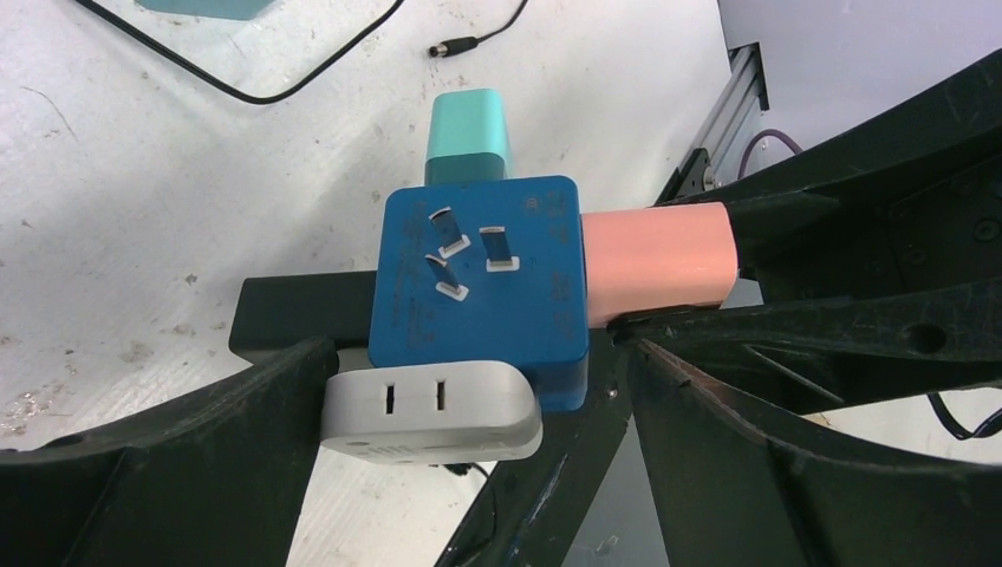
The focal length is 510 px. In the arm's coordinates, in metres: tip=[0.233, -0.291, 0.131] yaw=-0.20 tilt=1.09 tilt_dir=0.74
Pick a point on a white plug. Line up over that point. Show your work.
White plug: at (429, 414)
Spot straight below the gripper: (480, 347)
Gap right in the image ≈ -0.034 m
Gap up in the image ≈ -0.007 m
Image right, in the arm's axes = (cos(yaw), sin(yaw)) = (cos(-0.20), sin(-0.20)) = (0.980, -0.199)
Image up, in the arm's axes = (-sin(yaw), cos(yaw)) = (0.199, 0.980)
Move = gap right * image right + gap up * image up = -0.034 * (0.980, -0.199) + (-0.007) * (0.199, 0.980) = (-0.035, 0.000) m
Target = tip + move = (0.233, -0.291) + (-0.035, 0.000) = (0.198, -0.291) m
Length of the move = sqrt((-0.035)^2 + 0.000^2) = 0.035 m
Lined up before moving (within 0.02 m)? 0.035 >= 0.02, so no
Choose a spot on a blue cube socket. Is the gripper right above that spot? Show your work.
Blue cube socket: at (481, 288)
Spot straight below the gripper: (480, 347)
Gap right in the image ≈ -0.008 m
Gap up in the image ≈ 0.019 m
Image right, in the arm's axes = (cos(yaw), sin(yaw)) = (cos(-0.20), sin(-0.20)) = (0.980, -0.199)
Image up, in the arm's axes = (-sin(yaw), cos(yaw)) = (0.199, 0.980)
Move = gap right * image right + gap up * image up = -0.008 * (0.980, -0.199) + 0.019 * (0.199, 0.980) = (-0.004, 0.020) m
Target = tip + move = (0.233, -0.291) + (-0.004, 0.020) = (0.229, -0.271) m
Length of the move = sqrt((-0.004)^2 + 0.020^2) = 0.02040 m
Lined up (within 0.02 m)? 0.02040 >= 0.02, so no
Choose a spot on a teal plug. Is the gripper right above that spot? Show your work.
Teal plug: at (468, 141)
Spot straight below the gripper: (480, 347)
Gap right in the image ≈ 0.017 m (measured in the arm's xy plane; from this camera angle, the point appears left of the landing spot)
Gap up in the image ≈ 0.065 m
Image right, in the arm's axes = (cos(yaw), sin(yaw)) = (cos(-0.20), sin(-0.20)) = (0.980, -0.199)
Image up, in the arm's axes = (-sin(yaw), cos(yaw)) = (0.199, 0.980)
Move = gap right * image right + gap up * image up = 0.017 * (0.980, -0.199) + 0.065 * (0.199, 0.980) = (0.030, 0.060) m
Target = tip + move = (0.233, -0.291) + (0.030, 0.060) = (0.263, -0.231) m
Length of the move = sqrt(0.030^2 + 0.060^2) = 0.067 m
Lined up (within 0.02 m)? 0.067 >= 0.02, so no
